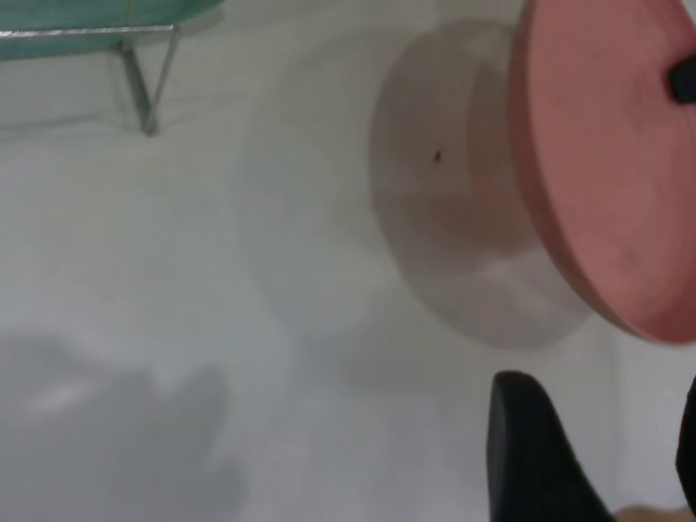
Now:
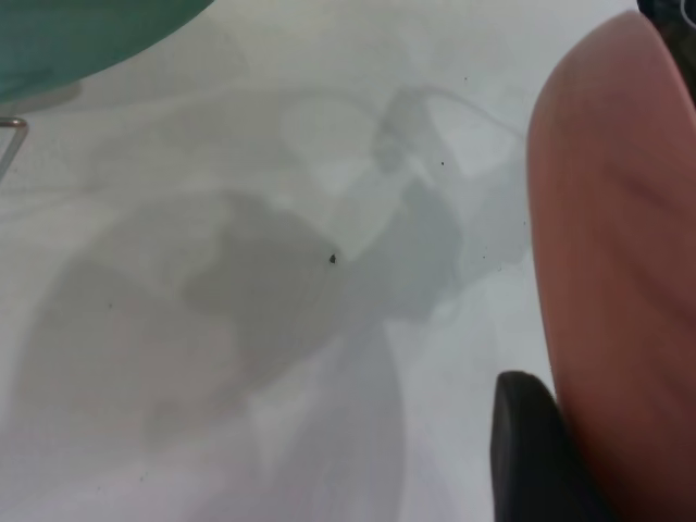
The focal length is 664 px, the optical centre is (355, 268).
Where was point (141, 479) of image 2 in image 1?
[275, 343]
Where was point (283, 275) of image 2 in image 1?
[387, 184]
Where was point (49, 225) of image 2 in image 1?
[196, 143]
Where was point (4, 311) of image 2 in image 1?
[167, 209]
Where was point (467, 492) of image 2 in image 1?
[565, 382]
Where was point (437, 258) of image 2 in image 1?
hidden
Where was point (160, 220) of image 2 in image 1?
[281, 137]
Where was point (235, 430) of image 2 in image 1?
[348, 311]
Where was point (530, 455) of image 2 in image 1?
on the gripper
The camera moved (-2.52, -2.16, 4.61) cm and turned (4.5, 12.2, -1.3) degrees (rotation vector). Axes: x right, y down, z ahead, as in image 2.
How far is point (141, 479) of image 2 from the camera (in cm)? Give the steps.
Same point in image 1: (275, 343)
Lens distortion: small
Corrected for the turn = (275, 343) rotated by (-4.5, -12.2, 1.3) degrees = (121, 398)
Shift in y = 398 - 479 = -81 px
Pixels from centre = 398 - 268 = 130 px
Depth = (focal length * move down - pixels from centre * move ahead) / shift = (664 * (-2.16) - 130 * 4.61) / (-81) = (-1434.24 - 599.3) / (-81) = -2033.54 / (-81) = 25.1 cm
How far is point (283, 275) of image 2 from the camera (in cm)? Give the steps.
Same point in image 1: (387, 184)
Lens distortion: small
Corrected for the turn = (387, 184) rotated by (-4.5, -12.2, 1.3) degrees = (246, 235)
Shift in y = 235 - 275 = -40 px
Pixels from centre = 235 - 268 = -33 px
Depth = (focal length * move down - pixels from centre * move ahead) / shift = (664 * (-2.16) - (-33) * 4.61) / (-40) = (-1434.24 - (-152.13)) / (-40) = -1282.11 / (-40) = 32.1 cm
